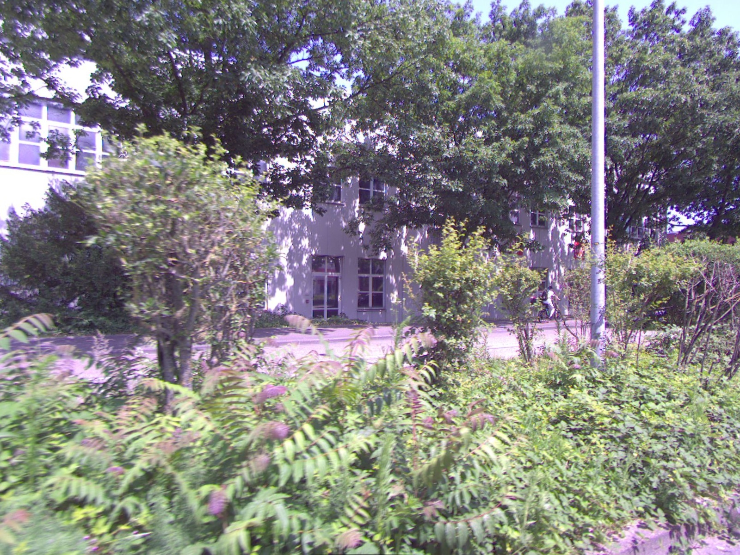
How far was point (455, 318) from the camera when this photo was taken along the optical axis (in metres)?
4.06

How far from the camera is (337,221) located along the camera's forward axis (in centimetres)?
2661

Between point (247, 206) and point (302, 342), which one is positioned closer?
point (247, 206)

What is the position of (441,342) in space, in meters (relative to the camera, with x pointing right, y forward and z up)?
(0.66, 4.16, -0.57)

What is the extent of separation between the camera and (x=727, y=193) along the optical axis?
3174cm

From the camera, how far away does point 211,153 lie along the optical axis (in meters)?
3.10

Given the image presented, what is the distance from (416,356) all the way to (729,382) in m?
3.29

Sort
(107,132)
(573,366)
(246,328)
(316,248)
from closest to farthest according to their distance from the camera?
(107,132) → (246,328) → (573,366) → (316,248)

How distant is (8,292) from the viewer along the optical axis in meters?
14.3

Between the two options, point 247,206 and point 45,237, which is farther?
point 45,237

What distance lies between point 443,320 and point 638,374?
2256 millimetres

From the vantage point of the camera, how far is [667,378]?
14.5 feet

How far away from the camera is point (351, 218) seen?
2406 centimetres

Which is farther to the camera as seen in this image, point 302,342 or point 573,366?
point 302,342

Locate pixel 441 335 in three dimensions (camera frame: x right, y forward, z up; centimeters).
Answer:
(64, 408, -50)

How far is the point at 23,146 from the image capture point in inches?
754

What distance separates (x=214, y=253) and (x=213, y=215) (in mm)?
227

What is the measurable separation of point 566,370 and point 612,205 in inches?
997

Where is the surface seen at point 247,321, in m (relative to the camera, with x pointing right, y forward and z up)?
(-1.04, 3.85, -0.36)

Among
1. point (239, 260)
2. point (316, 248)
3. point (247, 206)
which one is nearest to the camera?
point (247, 206)

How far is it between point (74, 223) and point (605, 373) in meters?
16.1

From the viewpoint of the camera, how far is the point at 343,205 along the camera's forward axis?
88.1 feet

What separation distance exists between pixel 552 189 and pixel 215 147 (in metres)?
16.1
